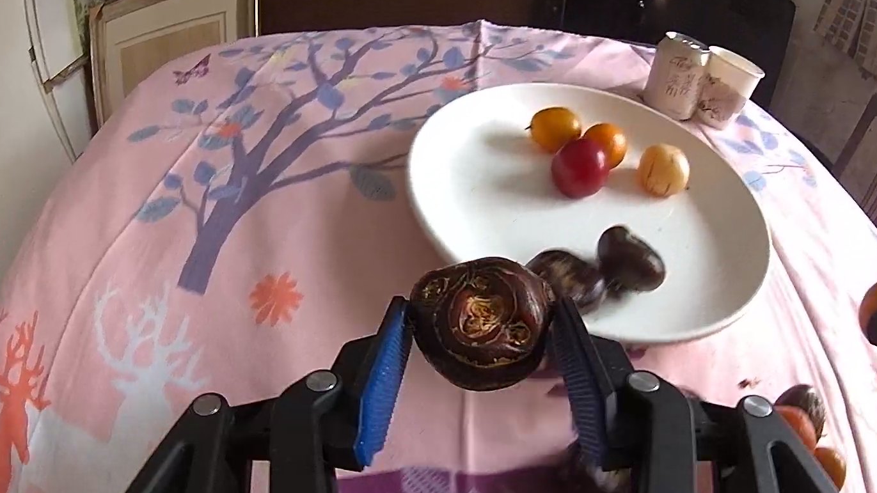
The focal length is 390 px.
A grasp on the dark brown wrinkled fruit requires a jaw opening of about 4.1 centimetres.
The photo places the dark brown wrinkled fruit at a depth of 10.6 centimetres.
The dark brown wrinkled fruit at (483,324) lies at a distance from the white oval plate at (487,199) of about 15.9 centimetres.
